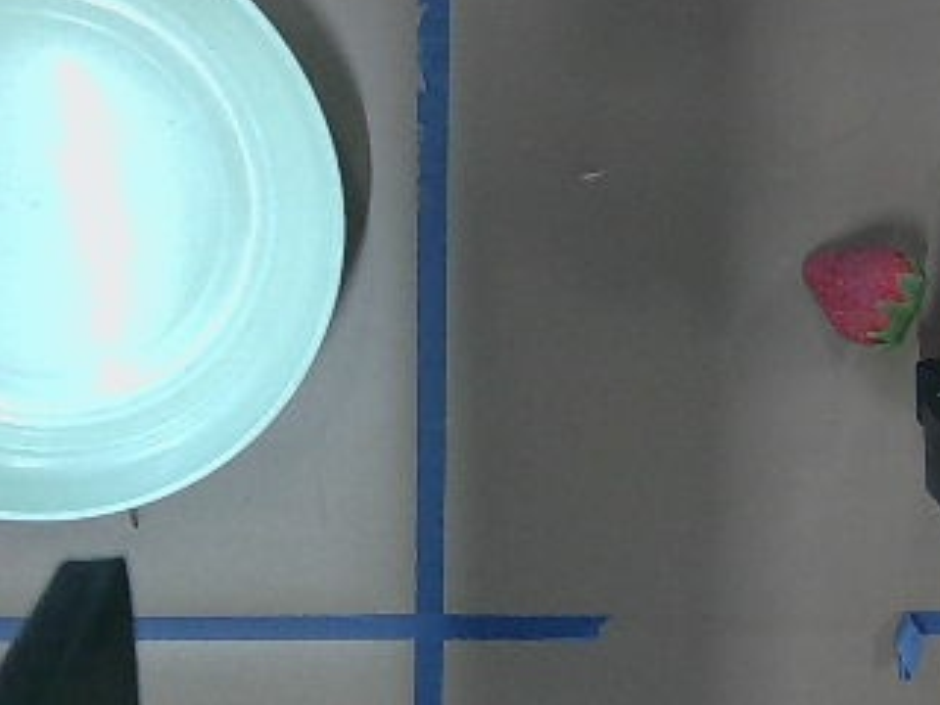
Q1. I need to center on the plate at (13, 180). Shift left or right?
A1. Confirmed: left.

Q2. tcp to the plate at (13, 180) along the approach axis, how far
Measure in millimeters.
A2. The plate at (13, 180): 274mm.

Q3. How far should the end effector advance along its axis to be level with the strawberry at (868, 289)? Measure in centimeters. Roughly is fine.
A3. Approximately 26cm.

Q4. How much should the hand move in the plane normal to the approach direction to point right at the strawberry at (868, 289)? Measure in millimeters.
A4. The gripper should go 112mm right and 26mm down.

